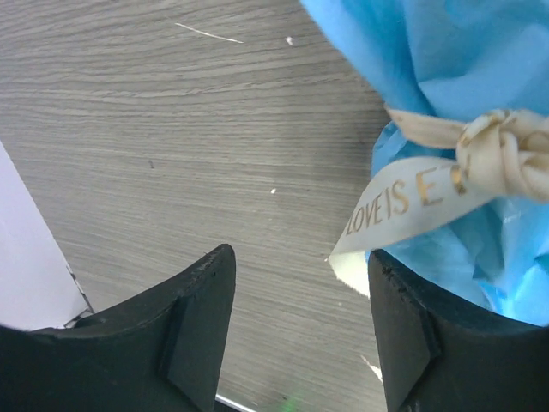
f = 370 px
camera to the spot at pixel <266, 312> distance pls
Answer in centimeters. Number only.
24.5
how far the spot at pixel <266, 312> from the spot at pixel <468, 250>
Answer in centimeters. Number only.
15.8
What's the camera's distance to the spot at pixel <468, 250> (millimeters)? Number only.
114
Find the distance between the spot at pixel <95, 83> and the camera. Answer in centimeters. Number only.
22.4
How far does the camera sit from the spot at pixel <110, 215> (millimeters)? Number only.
291
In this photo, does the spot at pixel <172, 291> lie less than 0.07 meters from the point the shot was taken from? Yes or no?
no
